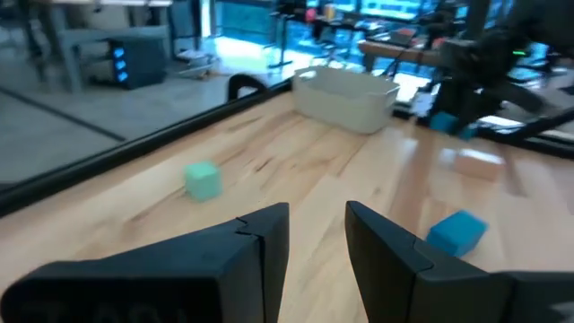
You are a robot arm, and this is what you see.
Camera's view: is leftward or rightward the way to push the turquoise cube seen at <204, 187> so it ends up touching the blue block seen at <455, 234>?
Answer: rightward
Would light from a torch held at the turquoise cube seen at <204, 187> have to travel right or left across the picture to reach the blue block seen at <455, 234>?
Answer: right
